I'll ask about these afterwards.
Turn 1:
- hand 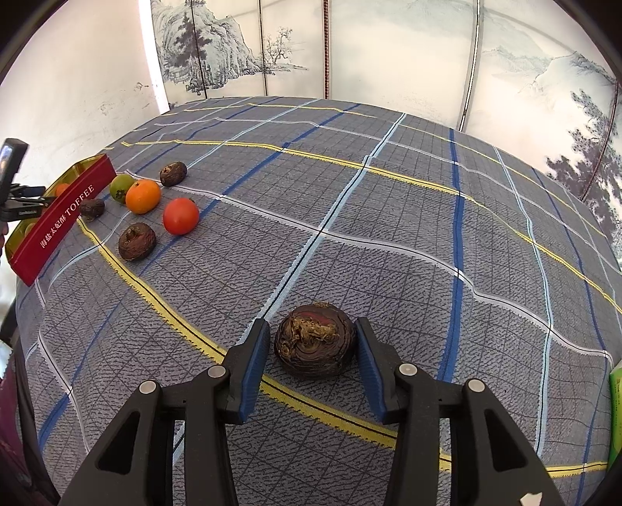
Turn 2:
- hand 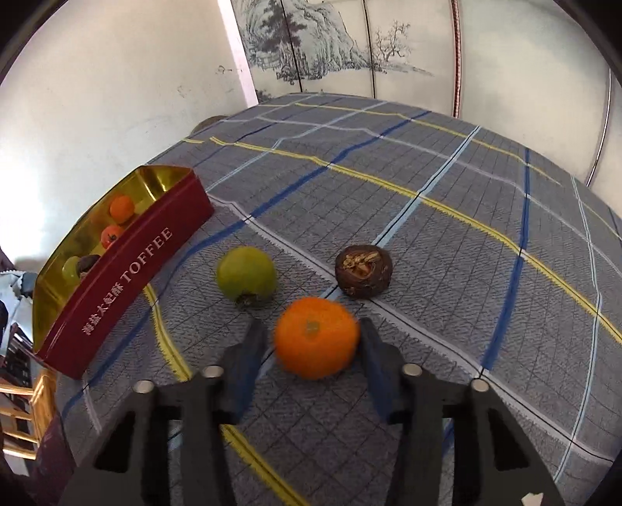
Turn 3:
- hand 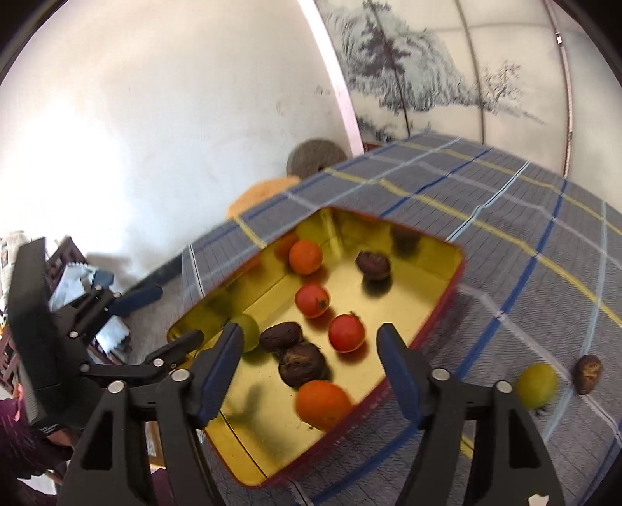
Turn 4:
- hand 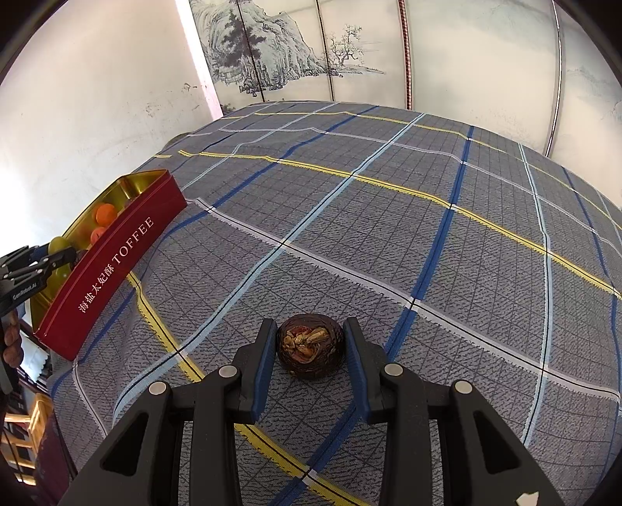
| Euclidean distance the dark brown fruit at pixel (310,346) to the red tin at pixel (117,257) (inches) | 8.1 |
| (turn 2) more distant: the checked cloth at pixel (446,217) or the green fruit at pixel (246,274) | checked cloth |
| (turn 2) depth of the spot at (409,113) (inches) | 13.5 |
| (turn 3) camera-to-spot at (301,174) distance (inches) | 61.5 |
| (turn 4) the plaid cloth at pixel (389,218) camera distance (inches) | 7.1 |
